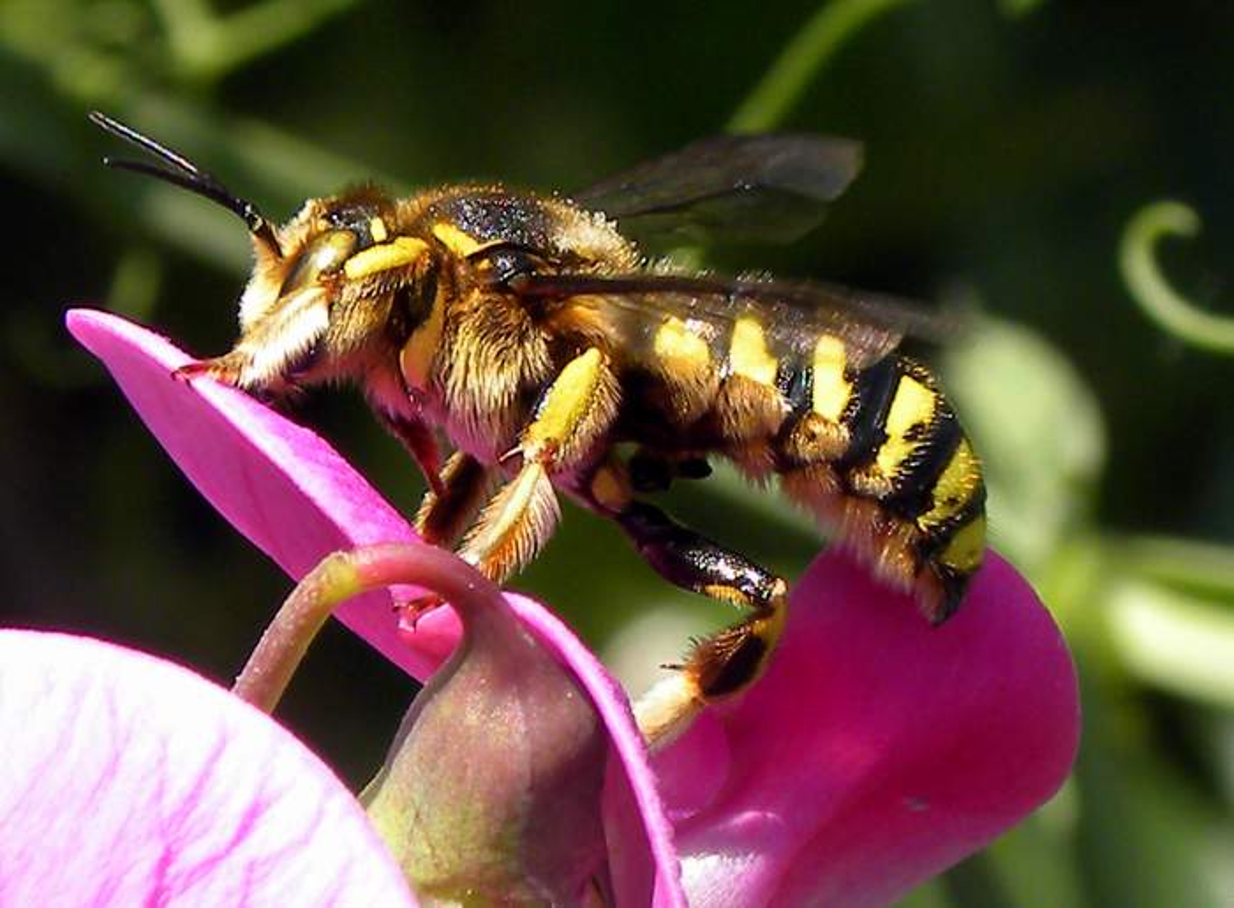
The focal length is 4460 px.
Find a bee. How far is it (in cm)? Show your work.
Position in the image: (614, 367)
Edge pixels: (113, 163), (981, 487)
Apparent size = √((981 − 113)² + (487 − 163)²) = 926 px
True size ≈ 1.5 cm
Distance = focal length × true size ÷ apparent size = 4460 × 1.5 ÷ 926 = 7.2 cm
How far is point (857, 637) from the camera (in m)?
0.071
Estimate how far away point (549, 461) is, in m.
0.070
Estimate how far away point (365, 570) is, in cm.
6.1
